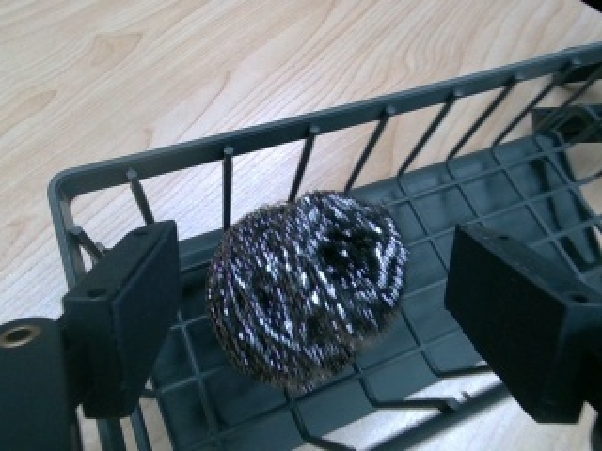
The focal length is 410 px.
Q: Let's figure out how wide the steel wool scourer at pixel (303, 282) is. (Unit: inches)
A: 2.3in
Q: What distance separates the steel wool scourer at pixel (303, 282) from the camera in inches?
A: 3.9in
